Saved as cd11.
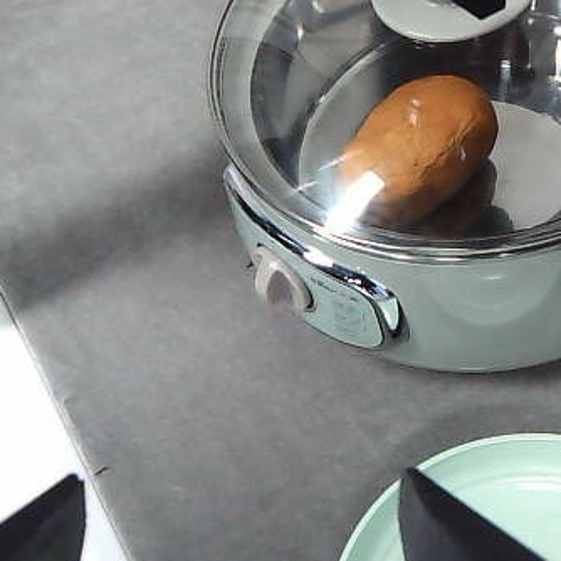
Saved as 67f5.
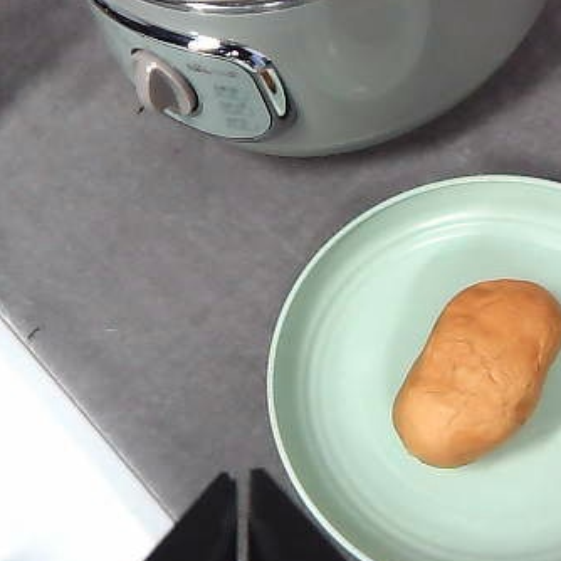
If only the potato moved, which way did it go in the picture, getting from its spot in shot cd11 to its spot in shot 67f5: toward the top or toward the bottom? toward the bottom
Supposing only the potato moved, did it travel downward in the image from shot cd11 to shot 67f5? yes
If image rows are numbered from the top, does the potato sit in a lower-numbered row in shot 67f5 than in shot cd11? no
